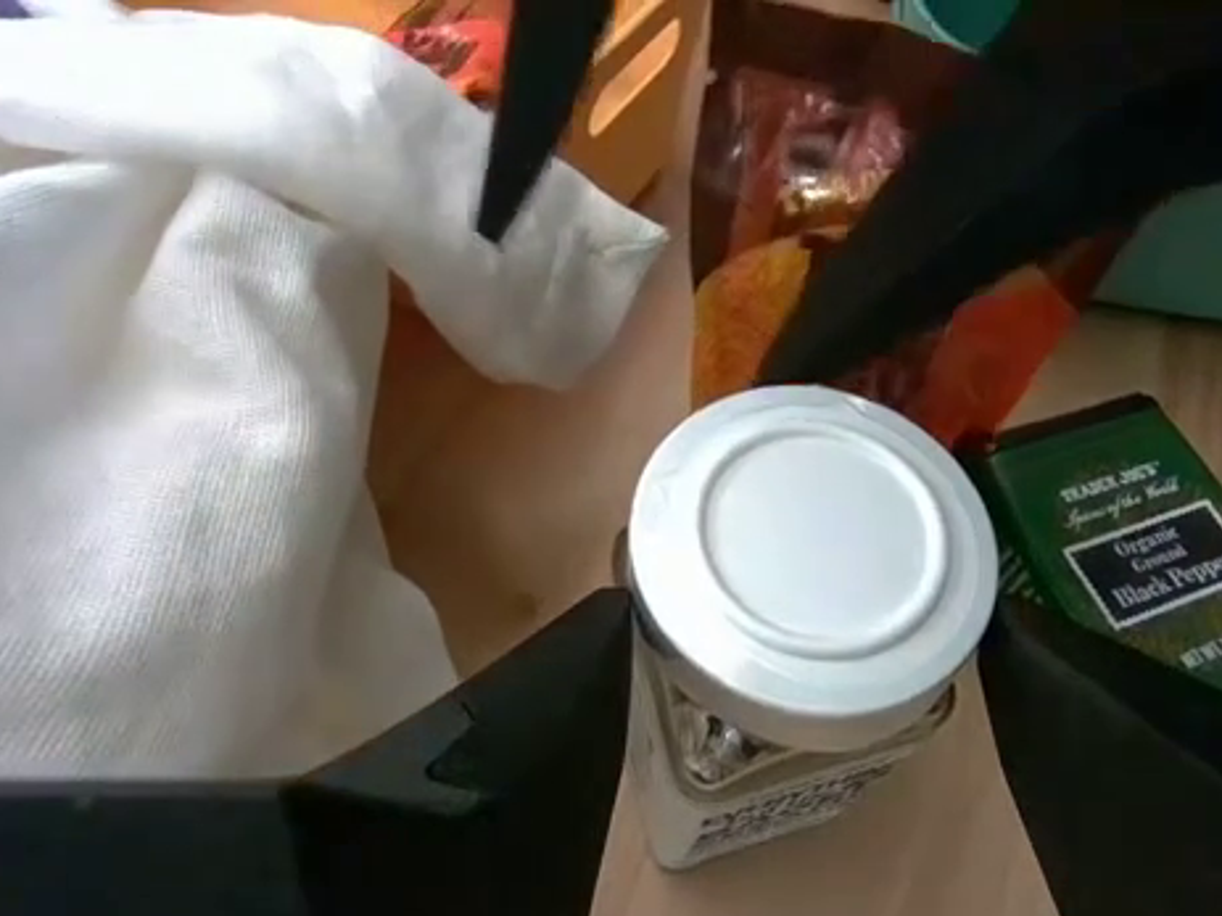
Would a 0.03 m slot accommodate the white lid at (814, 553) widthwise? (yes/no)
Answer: no
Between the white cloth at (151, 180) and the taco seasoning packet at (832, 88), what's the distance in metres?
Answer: 0.10 m
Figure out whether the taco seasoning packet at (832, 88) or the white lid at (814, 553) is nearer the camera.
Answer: the white lid
